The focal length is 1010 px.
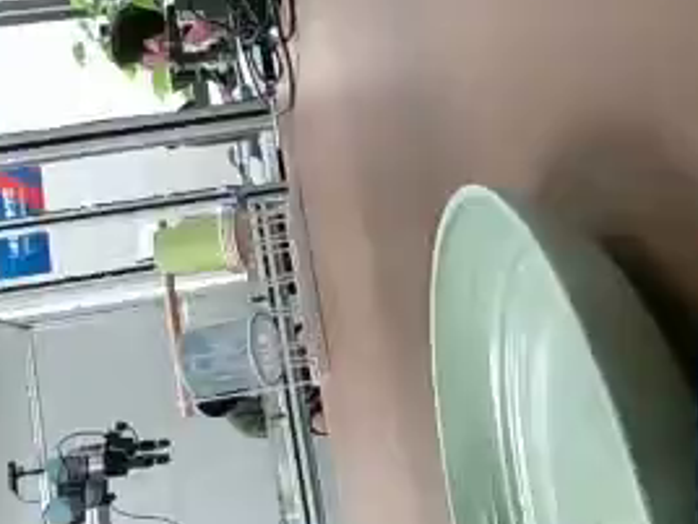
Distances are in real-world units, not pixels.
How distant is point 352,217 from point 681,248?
0.577 metres

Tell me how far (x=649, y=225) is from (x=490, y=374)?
119mm

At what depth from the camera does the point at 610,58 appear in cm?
22.3

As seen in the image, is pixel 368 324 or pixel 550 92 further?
pixel 368 324

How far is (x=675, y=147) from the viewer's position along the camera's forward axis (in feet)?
0.645

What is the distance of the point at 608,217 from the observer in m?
0.242

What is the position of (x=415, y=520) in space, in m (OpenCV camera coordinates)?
(0.047, 0.175, 0.699)

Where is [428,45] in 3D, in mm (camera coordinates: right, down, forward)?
(33, -90, 411)

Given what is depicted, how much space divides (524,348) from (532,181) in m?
0.050

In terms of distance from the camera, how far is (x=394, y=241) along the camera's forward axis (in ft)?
1.954

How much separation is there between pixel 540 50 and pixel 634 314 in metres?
0.101

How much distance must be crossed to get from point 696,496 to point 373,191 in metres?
0.479

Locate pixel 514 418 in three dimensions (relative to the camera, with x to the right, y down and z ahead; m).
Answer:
(0.053, 0.050, 0.323)

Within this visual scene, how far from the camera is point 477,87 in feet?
1.132

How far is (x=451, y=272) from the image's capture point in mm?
310

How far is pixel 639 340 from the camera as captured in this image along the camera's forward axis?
19.0 centimetres

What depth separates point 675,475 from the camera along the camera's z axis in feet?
0.556

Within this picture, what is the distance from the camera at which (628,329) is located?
19.1 centimetres
